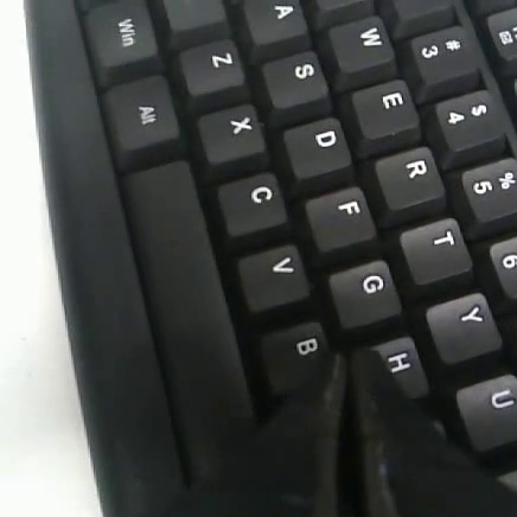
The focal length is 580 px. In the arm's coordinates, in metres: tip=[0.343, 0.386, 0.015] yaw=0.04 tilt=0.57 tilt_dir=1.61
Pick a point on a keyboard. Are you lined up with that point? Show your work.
Keyboard: at (292, 183)
Going straight down, the gripper lands at: (347, 423)
Gap right in the image ~ -0.015 m
Gap up in the image ~ 0.056 m
Image right, in the arm's axes = (cos(yaw), sin(yaw)) = (cos(0.04), sin(0.04)) = (0.999, 0.040)
Image up, in the arm's axes = (-sin(yaw), cos(yaw)) = (-0.040, 0.999)
Move = gap right * image right + gap up * image up = -0.015 * (0.999, 0.040) + 0.056 * (-0.040, 0.999) = (-0.017, 0.055) m
New position = tip + move = (0.343, 0.386) + (-0.017, 0.055) = (0.326, 0.441) m
Length of the move = sqrt((-0.017)**2 + 0.055**2) = 0.058 m
Lined up (within 0.02 m)? 0.058 >= 0.02, so no
